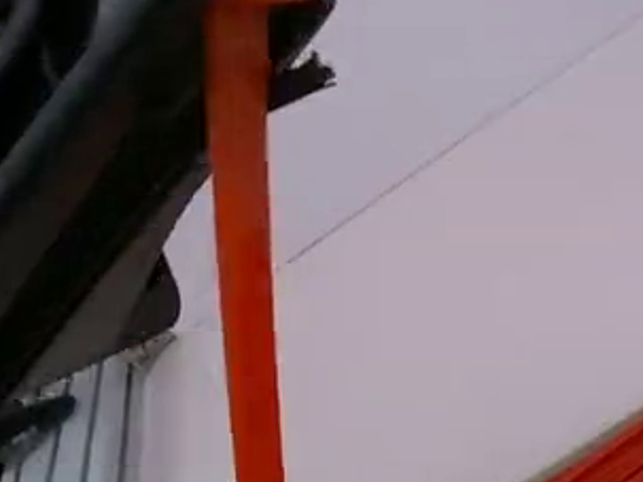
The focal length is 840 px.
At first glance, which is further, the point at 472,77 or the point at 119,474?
the point at 472,77

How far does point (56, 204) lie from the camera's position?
0.073m

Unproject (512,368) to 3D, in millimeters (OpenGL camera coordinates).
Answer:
(119, -79, -507)

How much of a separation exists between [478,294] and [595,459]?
0.642 feet

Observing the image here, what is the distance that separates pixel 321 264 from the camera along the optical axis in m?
0.757

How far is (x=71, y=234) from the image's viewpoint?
81mm

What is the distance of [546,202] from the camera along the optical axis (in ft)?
2.028

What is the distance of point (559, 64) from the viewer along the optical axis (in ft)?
2.492

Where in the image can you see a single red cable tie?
[242,285]

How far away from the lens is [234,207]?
0.073 m

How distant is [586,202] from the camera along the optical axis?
58.9 centimetres

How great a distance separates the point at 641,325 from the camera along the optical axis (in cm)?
46.7

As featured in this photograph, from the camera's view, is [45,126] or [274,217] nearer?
[45,126]

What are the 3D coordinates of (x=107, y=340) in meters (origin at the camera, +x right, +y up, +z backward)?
(-0.030, -0.014, -0.119)

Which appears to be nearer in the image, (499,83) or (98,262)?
(98,262)

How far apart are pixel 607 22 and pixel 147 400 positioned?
0.541 m
